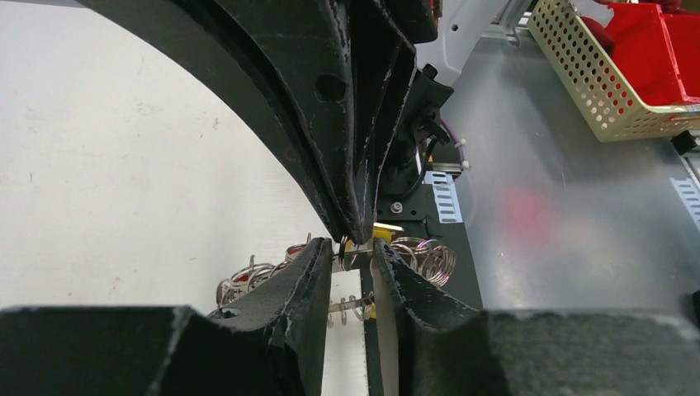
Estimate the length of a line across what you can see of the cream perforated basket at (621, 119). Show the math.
Physical size ≈ 28.3 cm
Edges: (527, 25), (665, 136)
Apparent size = √((665 - 527)² + (136 - 25)²) = 177 px
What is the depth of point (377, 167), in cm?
14.7
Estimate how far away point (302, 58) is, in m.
0.08
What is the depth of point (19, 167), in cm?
37.5
